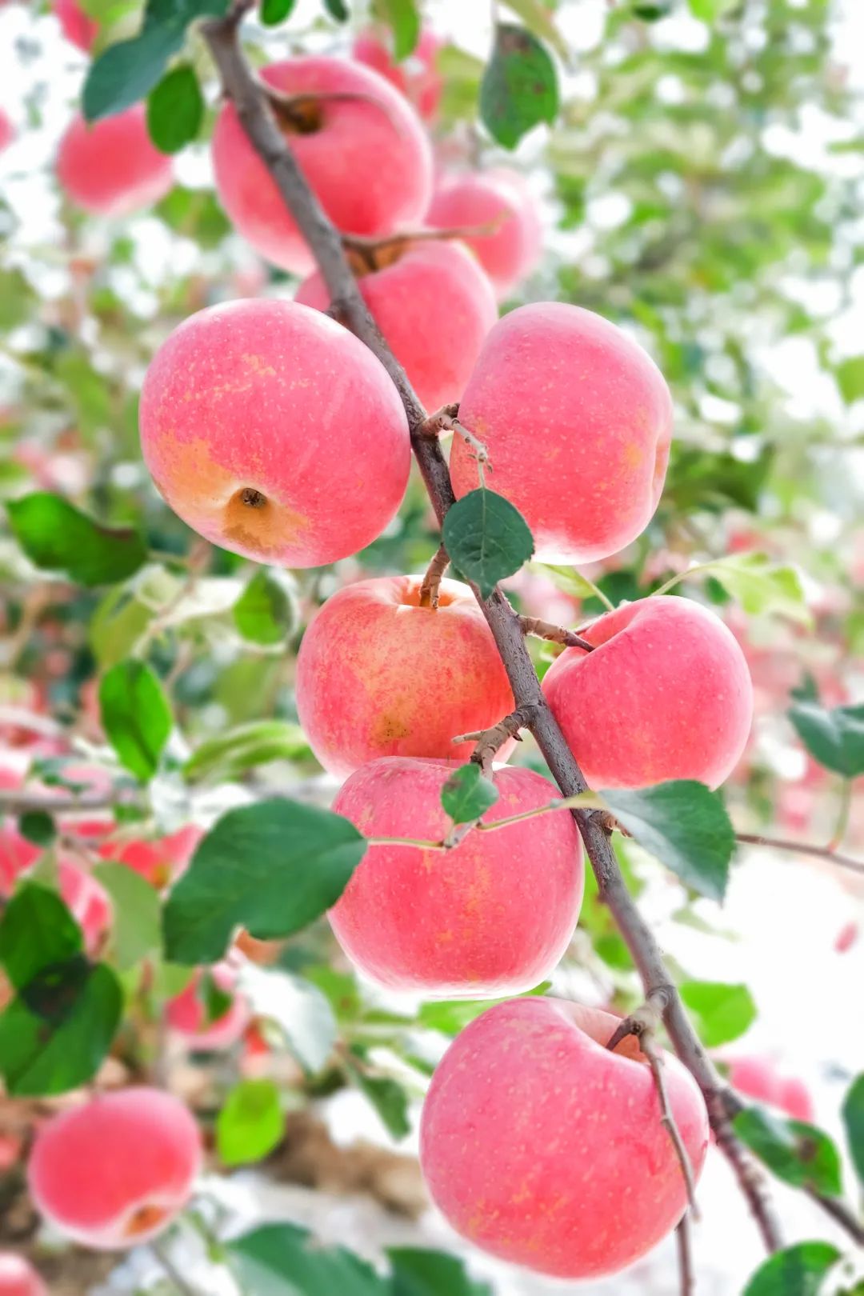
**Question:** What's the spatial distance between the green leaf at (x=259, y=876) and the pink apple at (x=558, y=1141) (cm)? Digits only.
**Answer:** 12.1

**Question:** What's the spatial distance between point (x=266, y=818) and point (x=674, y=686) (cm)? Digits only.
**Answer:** 15.2

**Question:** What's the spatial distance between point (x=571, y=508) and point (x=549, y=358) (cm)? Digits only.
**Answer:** 5.0

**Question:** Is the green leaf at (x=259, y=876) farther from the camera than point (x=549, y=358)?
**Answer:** no

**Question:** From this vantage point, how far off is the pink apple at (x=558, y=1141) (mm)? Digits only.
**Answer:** 508

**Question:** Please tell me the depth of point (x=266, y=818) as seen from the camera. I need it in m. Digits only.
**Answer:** 0.489

